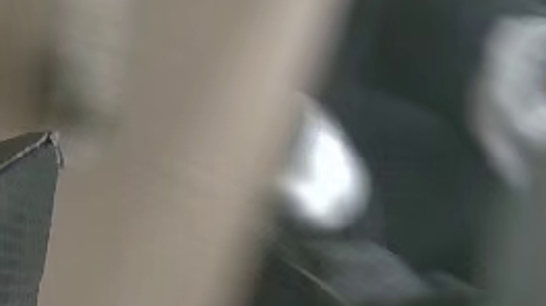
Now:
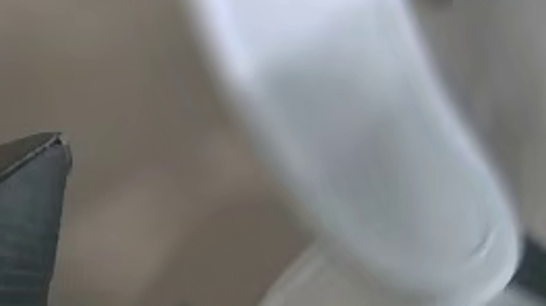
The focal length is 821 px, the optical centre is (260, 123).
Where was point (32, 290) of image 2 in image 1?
on the gripper
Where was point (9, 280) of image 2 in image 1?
on the gripper
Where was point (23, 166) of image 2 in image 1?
on the gripper
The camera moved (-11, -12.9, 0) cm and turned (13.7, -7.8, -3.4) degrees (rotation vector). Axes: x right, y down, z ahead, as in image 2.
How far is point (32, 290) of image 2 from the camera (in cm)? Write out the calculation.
In image 1: it moves with the camera, so can't triangulate
Depth ~ 9.0 cm
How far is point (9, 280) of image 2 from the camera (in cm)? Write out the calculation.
In image 1: it moves with the camera, so can't triangulate
Depth ~ 8.1 cm
